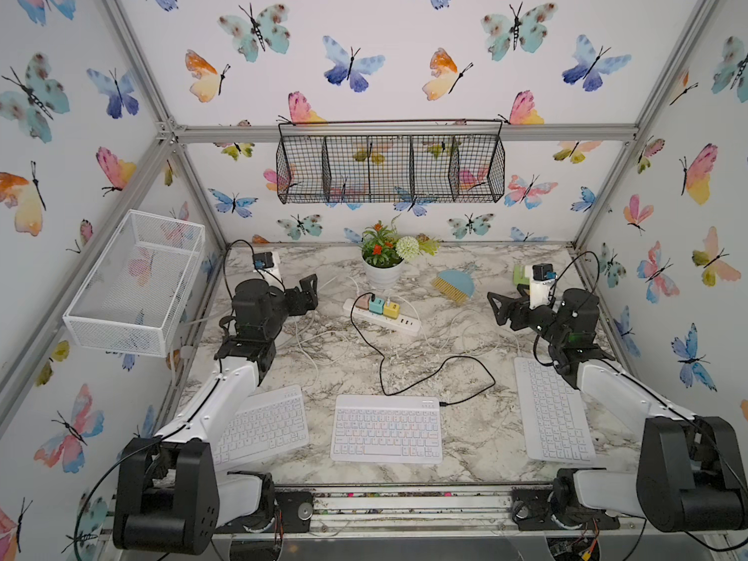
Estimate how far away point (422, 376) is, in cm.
93.9
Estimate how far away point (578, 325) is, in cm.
66.1
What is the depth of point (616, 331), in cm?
108.3
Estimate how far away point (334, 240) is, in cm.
128.0
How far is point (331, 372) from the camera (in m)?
0.949
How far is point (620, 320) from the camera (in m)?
1.072
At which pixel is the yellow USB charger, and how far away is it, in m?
(392, 310), 0.993 m
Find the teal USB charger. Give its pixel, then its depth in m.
(376, 306), 1.002 m
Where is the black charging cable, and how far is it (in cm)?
(492, 377), 94.1 cm
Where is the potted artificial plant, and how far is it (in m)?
(384, 254), 1.006 m
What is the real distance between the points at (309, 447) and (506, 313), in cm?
52.5
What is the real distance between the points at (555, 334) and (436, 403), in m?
0.330
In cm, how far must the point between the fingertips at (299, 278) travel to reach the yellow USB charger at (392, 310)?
27.1
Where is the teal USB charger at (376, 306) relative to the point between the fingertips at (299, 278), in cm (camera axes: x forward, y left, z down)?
15.2, -17.3, 7.4
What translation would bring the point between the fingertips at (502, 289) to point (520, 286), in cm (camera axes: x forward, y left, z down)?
0.8, -4.4, -0.8
